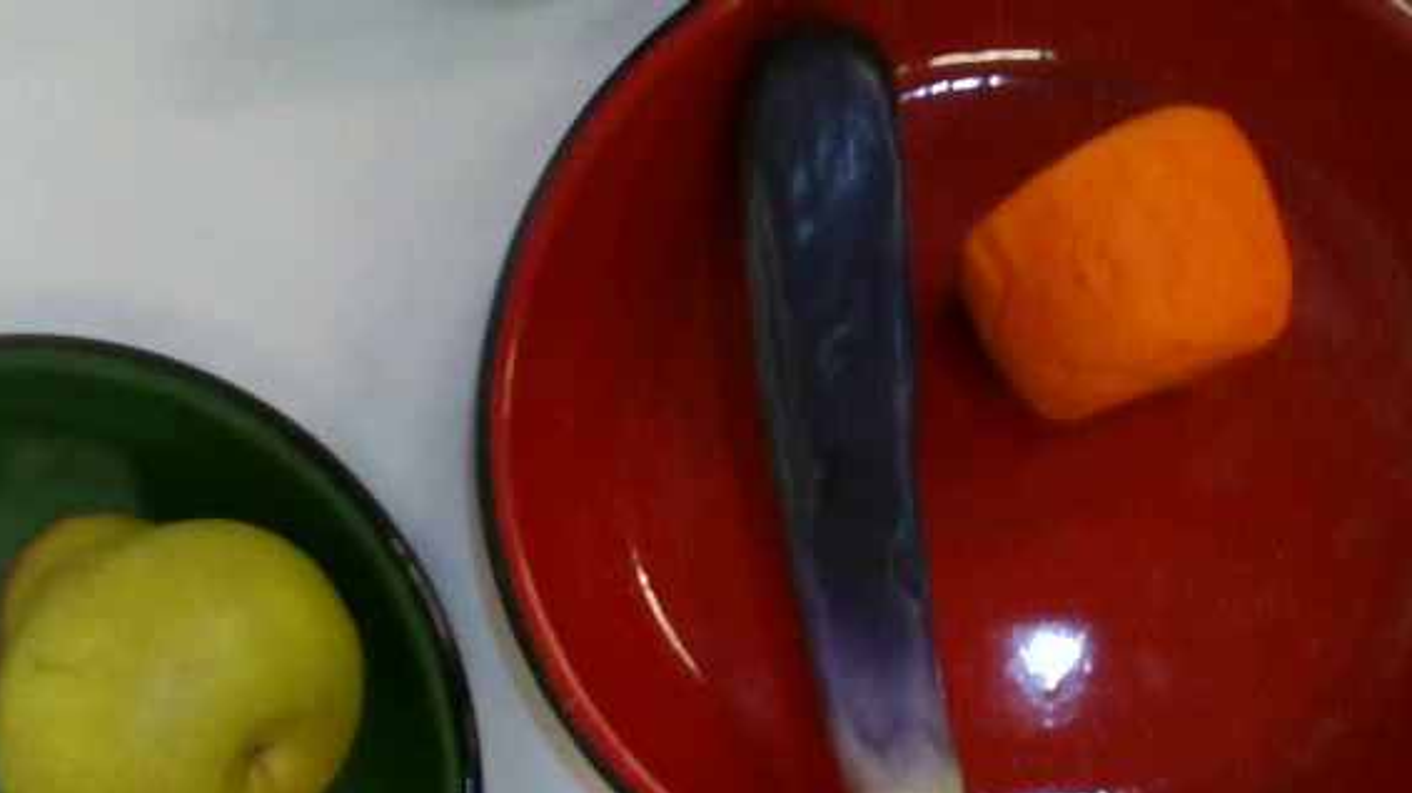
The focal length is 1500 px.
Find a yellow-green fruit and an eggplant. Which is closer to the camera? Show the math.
Yellow-green fruit: pixel (178, 672), depth ≈ 29.7 cm
Eggplant: pixel (822, 150), depth ≈ 32.8 cm
Compare the depths: 29.7 < 32.8
Closer to the camera: yellow-green fruit
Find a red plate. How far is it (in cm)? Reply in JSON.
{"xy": [1176, 574], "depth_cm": 35.0}
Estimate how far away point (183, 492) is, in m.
0.36
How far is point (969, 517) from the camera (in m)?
0.36
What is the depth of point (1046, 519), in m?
0.35
